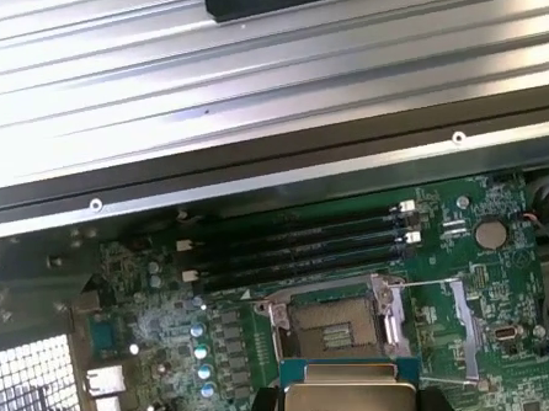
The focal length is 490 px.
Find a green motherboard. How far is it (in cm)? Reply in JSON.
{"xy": [184, 288], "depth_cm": 33.3}
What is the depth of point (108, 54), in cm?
35.9
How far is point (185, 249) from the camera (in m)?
0.32
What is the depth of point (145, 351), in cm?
33.5
